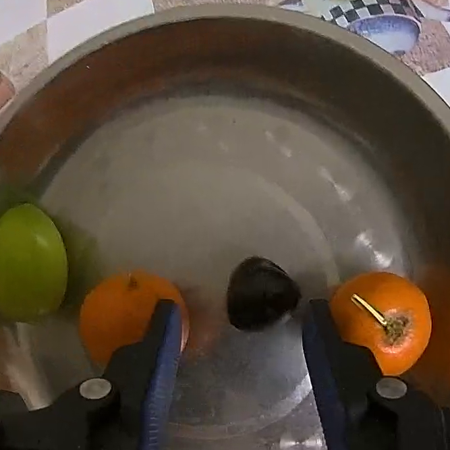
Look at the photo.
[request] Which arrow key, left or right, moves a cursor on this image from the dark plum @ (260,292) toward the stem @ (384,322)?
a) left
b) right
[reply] b
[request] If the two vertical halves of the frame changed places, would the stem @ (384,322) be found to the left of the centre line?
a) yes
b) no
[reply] a
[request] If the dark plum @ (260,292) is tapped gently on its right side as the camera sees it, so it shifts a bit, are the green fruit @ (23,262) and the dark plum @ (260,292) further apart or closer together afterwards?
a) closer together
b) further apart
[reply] a
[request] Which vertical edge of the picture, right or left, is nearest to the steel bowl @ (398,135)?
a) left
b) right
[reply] b
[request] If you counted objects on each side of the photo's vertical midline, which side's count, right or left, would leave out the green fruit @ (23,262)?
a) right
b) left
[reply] a
